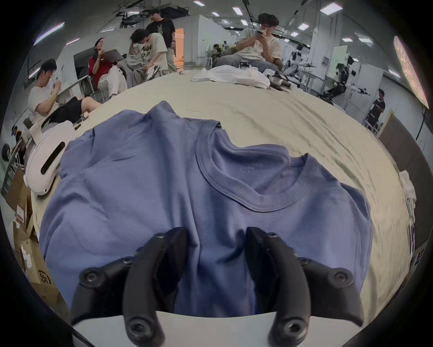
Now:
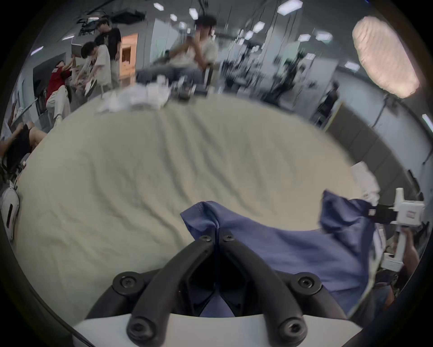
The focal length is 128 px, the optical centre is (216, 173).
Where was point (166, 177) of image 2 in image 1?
[320, 141]
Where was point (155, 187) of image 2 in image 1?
[318, 145]
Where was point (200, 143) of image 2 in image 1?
[321, 124]
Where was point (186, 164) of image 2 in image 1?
[324, 136]
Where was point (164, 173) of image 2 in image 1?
[317, 137]
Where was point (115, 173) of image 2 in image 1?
[278, 126]
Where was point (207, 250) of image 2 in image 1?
on the gripper
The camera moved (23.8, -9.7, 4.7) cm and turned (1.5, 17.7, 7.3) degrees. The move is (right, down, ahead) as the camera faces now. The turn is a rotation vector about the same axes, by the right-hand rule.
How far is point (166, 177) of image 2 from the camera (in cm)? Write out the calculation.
Match in image 1: (320, 141)
Lens distortion: too large to triangulate
Estimated depth ≈ 23.0 cm
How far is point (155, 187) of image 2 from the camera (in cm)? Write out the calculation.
Match in image 1: (318, 145)
Lens distortion: too large to triangulate
Estimated depth ≈ 21.1 cm
